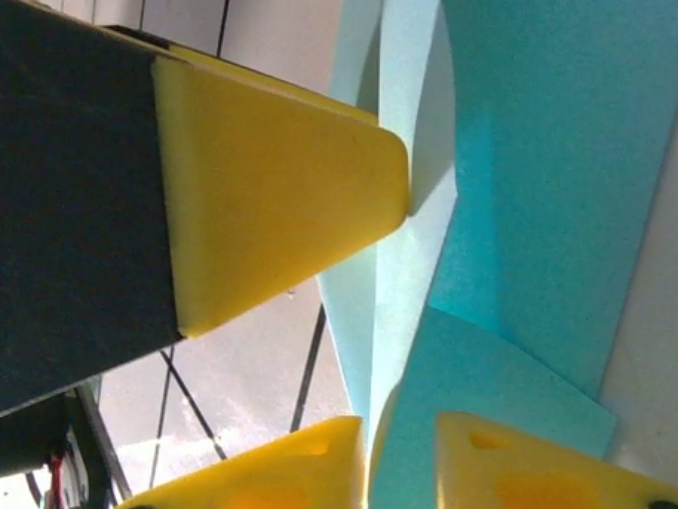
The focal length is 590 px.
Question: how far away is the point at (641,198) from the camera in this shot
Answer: About 0.090 m

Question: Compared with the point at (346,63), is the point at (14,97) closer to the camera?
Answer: Yes

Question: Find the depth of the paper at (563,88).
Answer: About 0.101 m

